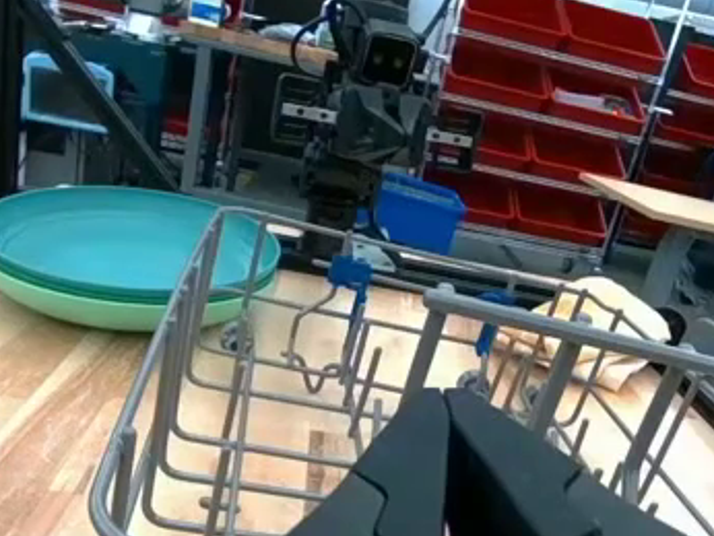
Q1. How far would my fingertips travel in a straight line to get to the light green plate near (100, 314)? (in meters) Reply in plain English.
A1. Right now, the light green plate near (100, 314) is 0.434 meters from the gripper tips.

